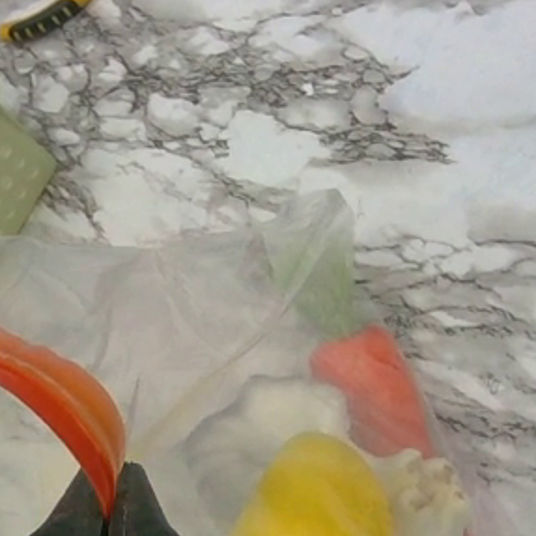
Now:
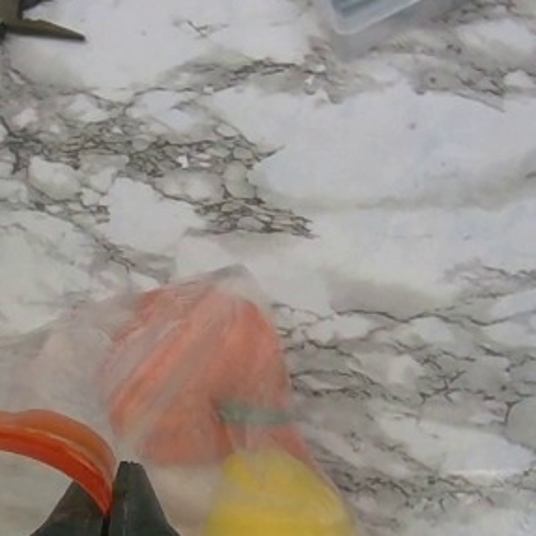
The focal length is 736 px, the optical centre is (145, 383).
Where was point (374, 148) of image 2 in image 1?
[524, 61]
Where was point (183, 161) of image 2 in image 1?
[308, 89]
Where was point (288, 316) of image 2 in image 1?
[420, 248]
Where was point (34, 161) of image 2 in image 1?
[153, 98]
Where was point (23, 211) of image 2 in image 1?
[141, 150]
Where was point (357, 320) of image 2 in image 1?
[499, 251]
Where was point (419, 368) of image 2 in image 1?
out of view
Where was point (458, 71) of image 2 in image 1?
out of view
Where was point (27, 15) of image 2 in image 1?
out of view
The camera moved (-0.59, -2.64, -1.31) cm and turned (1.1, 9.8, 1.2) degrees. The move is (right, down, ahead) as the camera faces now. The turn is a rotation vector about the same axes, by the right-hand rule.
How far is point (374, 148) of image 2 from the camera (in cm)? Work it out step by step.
In image 1: (524, 61)
Lens distortion: too large to triangulate
Depth by eye: about 41.0 cm
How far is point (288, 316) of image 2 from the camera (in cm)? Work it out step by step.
In image 1: (420, 248)
Lens distortion: small
Corrected for the turn = (420, 248) rotated by (-1.1, -9.8, -1.2) degrees = (281, 264)
Parallax in y = 264 - 316 = -52 px
Pixels from centre = 264 - 383 = -119 px
Depth = (focal length * move down - pixels from centre * move ahead) / parallax = (736 * (-2.64) - (-119) * (-1.31)) / (-52) = (-1943.04 - 155.89) / (-52) = -2098.93 / (-52) = 40.4 cm
